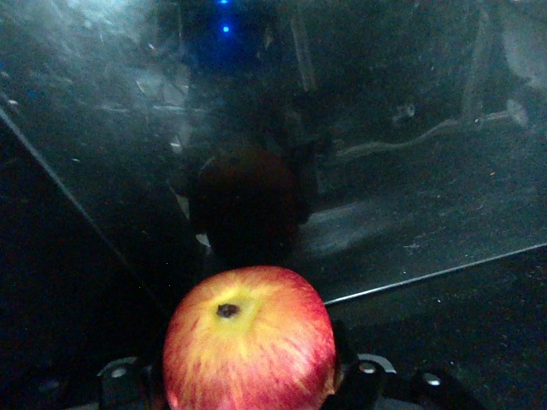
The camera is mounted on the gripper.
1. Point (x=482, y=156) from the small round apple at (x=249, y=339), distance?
roughly 14 centimetres
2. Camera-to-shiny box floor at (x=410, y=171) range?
roughly 16 centimetres
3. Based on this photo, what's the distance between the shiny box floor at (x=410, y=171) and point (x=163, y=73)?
roughly 12 centimetres
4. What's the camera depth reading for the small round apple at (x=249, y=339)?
roughly 11 centimetres
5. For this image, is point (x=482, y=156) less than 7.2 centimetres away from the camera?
no
